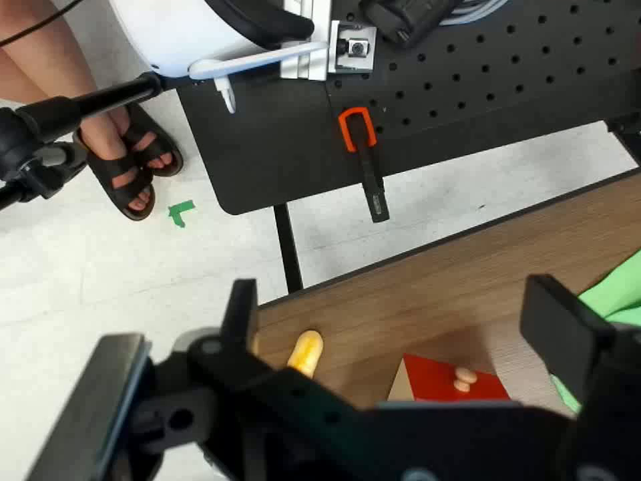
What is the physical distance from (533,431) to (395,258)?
0.461 meters

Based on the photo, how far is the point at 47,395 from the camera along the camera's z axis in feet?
5.737

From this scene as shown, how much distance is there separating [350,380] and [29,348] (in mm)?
1508

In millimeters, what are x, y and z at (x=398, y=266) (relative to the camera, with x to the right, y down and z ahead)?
(86, 28, 543)

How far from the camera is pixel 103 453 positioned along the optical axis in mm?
80

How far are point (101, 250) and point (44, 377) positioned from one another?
0.582 meters

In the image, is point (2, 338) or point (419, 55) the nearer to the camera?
point (419, 55)

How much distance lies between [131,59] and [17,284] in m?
0.855

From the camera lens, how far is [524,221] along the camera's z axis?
51.6cm

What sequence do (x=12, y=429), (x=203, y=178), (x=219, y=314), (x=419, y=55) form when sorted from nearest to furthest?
(x=419, y=55)
(x=203, y=178)
(x=219, y=314)
(x=12, y=429)

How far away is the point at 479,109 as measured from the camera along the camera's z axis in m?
0.478

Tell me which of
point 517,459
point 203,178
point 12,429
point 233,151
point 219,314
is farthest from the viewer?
point 12,429

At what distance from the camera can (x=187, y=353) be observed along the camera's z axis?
11.1 centimetres

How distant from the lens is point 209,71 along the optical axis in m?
0.436

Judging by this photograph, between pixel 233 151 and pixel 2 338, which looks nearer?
pixel 233 151

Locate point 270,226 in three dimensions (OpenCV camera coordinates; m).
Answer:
(-0.148, -0.042, 1.432)

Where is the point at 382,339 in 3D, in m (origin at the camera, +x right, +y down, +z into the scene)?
(0.073, 0.117, 0.577)

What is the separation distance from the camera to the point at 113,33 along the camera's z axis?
1227 millimetres

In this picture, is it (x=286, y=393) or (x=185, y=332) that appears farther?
(x=185, y=332)

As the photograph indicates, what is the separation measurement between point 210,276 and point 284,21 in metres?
1.174

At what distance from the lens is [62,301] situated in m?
1.591

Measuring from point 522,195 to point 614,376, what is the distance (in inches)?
51.53

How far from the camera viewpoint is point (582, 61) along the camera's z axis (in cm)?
45.7
